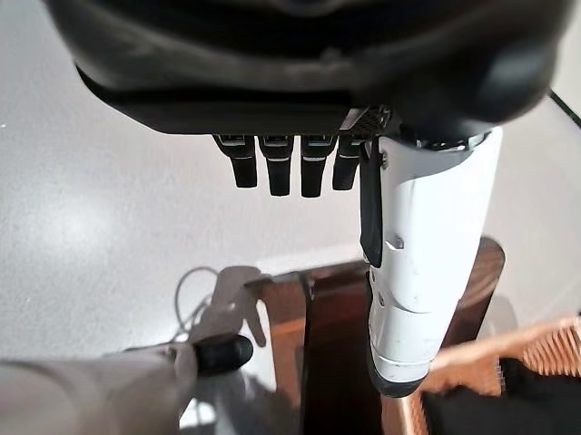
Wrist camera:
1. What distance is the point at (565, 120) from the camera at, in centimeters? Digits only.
124.8
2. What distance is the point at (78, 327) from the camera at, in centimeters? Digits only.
51.0
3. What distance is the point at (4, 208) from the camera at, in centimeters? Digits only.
55.7
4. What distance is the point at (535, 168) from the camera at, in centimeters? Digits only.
107.4
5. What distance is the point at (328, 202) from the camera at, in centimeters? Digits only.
76.7
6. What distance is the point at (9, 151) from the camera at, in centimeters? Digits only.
60.4
